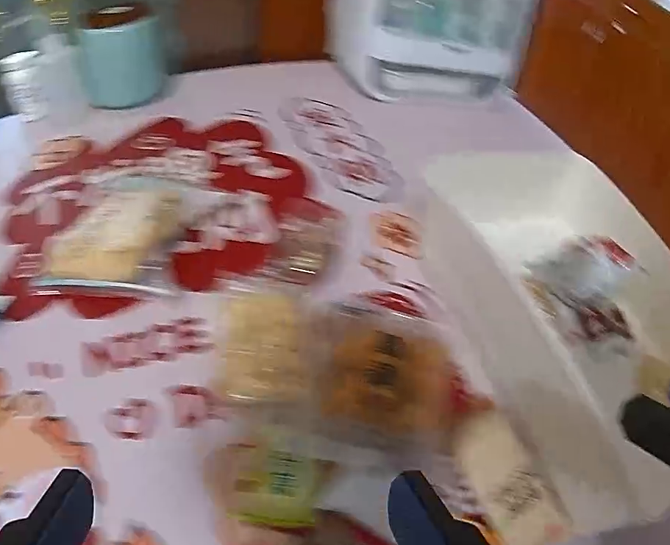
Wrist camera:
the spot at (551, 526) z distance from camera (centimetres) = 25
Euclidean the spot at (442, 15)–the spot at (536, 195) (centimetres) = 29
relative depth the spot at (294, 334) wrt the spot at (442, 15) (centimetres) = -25
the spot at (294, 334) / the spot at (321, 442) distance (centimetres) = 8
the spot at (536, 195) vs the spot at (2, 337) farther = spot at (536, 195)
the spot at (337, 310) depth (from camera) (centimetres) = 30
